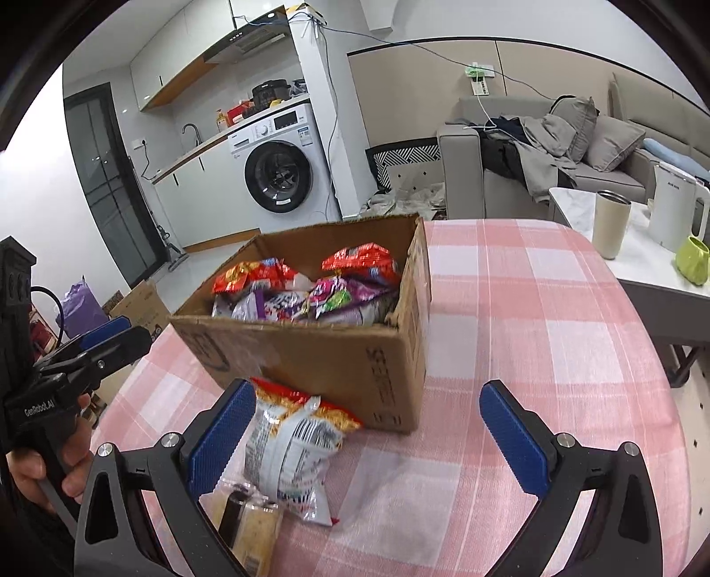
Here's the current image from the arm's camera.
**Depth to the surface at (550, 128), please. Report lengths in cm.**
108.7 centimeters

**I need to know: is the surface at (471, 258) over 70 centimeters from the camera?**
no

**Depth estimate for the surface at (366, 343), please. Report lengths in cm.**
14.6 centimeters

